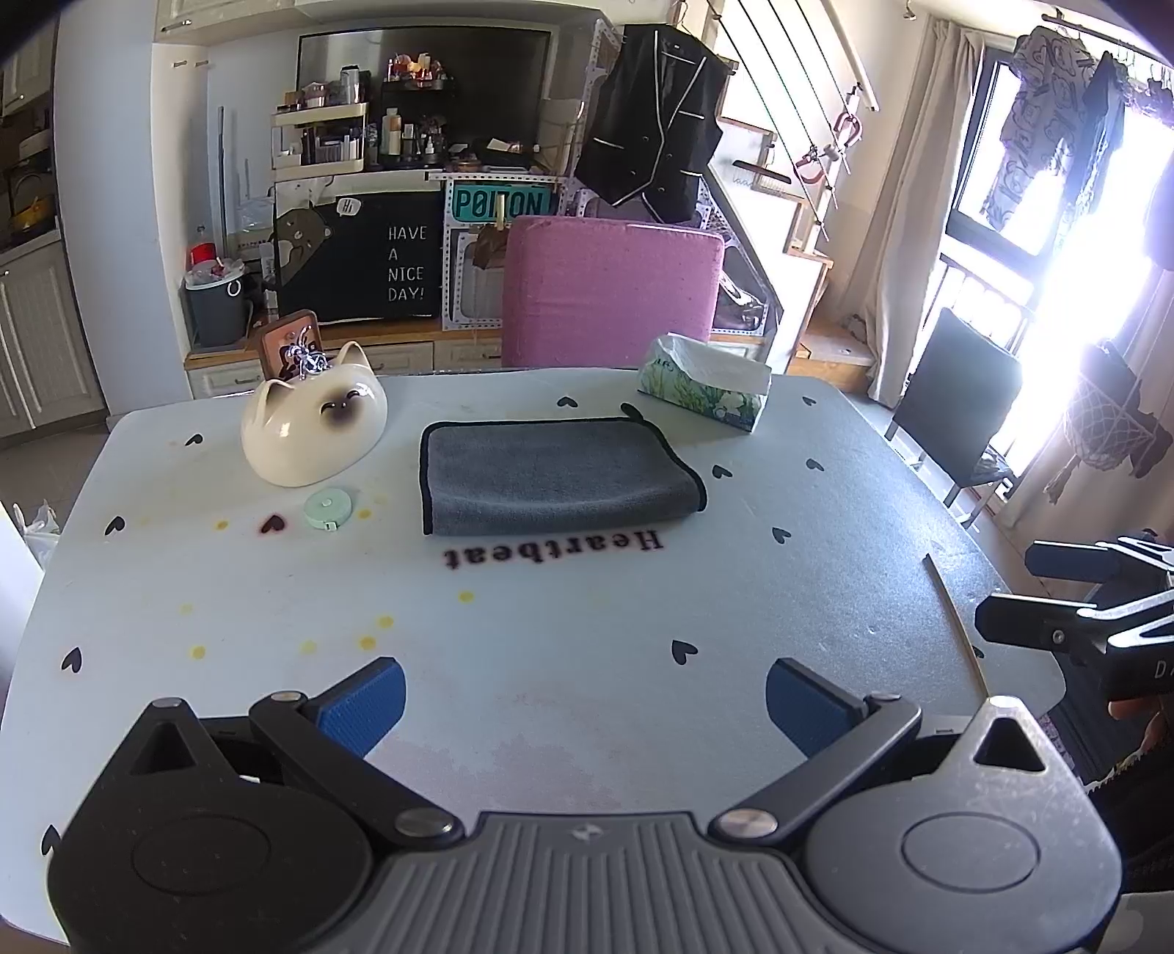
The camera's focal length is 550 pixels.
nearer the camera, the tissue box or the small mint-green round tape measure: the small mint-green round tape measure
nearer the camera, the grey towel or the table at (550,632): the table
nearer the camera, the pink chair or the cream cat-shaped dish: the cream cat-shaped dish
